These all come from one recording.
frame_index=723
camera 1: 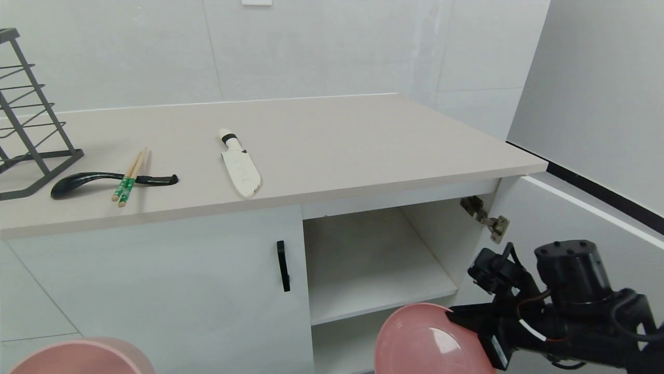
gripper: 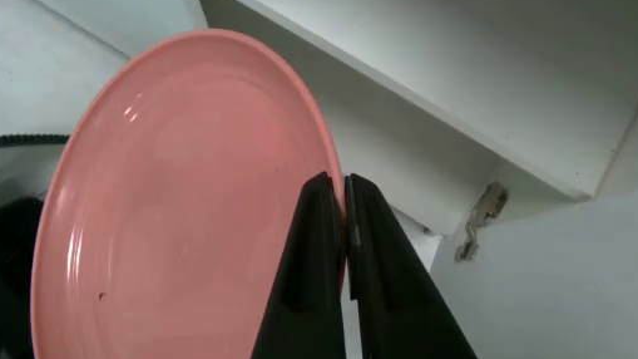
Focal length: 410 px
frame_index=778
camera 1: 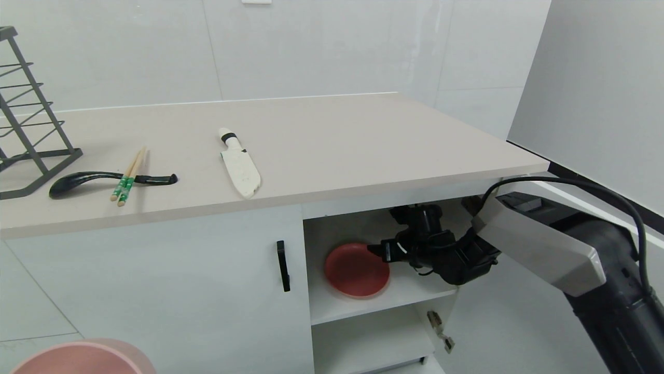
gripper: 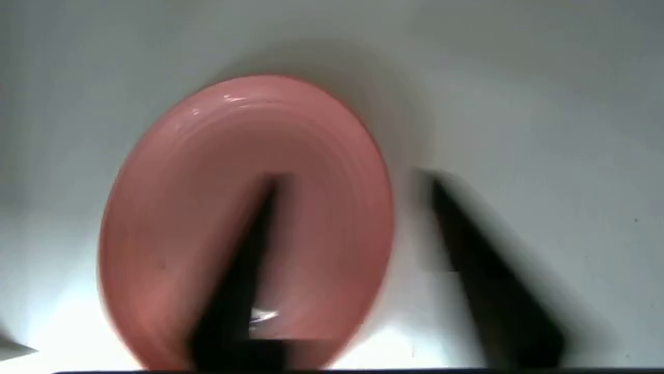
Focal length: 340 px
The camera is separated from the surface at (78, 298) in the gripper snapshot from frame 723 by 181 millimeters.
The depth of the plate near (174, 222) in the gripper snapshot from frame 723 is 176 millimeters.
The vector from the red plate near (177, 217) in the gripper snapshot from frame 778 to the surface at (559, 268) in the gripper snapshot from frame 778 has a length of 183 millimeters.
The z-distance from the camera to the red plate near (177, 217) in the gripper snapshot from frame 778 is 186 millimeters.
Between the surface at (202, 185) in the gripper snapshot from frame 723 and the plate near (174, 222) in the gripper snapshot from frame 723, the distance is 22 millimeters.
